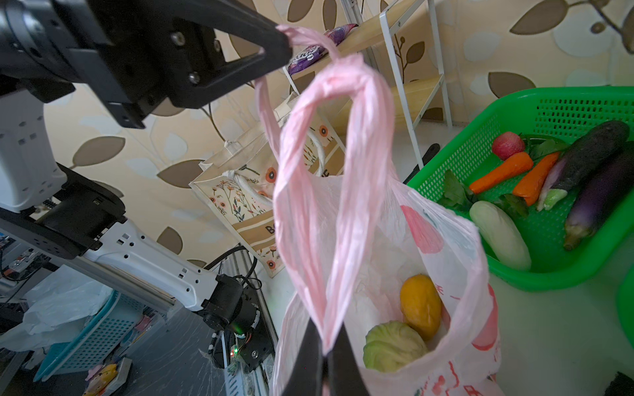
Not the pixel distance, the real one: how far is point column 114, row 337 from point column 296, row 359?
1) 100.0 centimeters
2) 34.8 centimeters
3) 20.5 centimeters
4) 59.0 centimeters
1
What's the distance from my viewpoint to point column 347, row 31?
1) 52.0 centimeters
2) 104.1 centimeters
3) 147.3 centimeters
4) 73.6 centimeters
1
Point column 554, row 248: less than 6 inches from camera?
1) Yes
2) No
2
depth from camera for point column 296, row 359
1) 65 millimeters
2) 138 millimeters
1
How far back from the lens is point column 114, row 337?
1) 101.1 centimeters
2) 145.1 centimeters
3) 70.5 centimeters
3
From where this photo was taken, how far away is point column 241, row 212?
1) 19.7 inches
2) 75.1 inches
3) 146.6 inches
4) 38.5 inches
1
